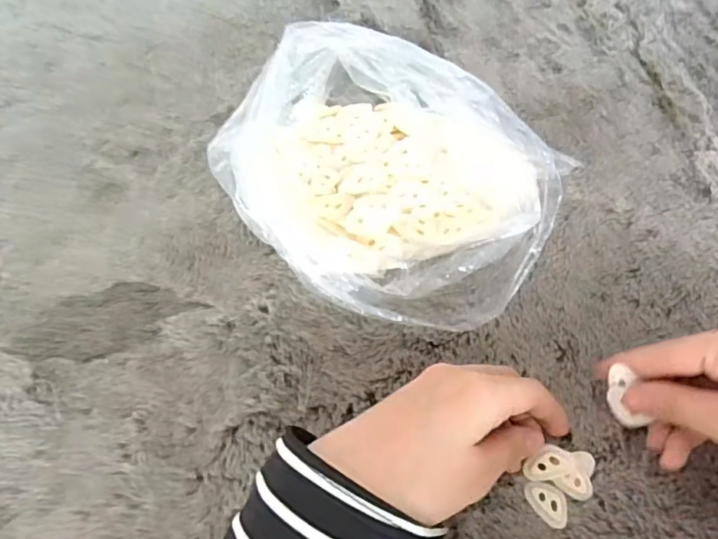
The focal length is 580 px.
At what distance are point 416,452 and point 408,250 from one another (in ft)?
0.41

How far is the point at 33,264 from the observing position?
1.258ft

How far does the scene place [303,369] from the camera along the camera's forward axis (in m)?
0.33

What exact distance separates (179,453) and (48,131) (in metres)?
0.25

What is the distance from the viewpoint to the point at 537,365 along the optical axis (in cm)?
32.3

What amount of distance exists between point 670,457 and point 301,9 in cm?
41.3

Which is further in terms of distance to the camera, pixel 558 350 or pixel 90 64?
pixel 90 64

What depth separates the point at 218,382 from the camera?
33.7cm

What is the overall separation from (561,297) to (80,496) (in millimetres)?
285

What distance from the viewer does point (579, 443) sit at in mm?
300

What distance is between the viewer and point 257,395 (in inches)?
12.98

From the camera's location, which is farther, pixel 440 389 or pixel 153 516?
pixel 153 516

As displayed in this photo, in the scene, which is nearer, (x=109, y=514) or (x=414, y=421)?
(x=414, y=421)

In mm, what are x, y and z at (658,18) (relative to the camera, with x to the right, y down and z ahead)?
(233, -196, 432)

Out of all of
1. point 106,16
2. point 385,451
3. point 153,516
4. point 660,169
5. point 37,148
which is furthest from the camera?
point 106,16

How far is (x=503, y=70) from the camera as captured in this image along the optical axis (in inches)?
16.70

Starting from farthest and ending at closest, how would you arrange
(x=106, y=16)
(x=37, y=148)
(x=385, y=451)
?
(x=106, y=16), (x=37, y=148), (x=385, y=451)

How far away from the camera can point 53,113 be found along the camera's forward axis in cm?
43.8

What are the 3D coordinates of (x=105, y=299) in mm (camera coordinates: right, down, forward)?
(-152, 18, 370)

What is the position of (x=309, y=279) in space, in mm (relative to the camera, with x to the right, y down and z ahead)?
(-25, 5, 308)

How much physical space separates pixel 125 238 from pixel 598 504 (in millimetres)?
321

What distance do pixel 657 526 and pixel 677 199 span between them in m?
0.20

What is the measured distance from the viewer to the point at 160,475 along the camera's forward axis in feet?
1.03
